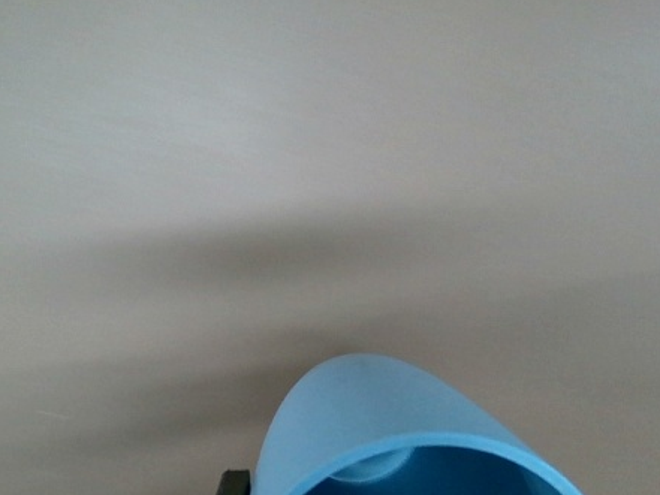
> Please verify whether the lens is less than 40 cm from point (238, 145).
Yes.
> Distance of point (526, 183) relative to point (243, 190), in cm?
14.4 cm.
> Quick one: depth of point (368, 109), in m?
0.288 m.
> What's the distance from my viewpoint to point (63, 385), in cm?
28.2 cm.
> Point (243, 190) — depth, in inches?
11.2 in.
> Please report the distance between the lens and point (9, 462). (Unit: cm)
28.3 cm.
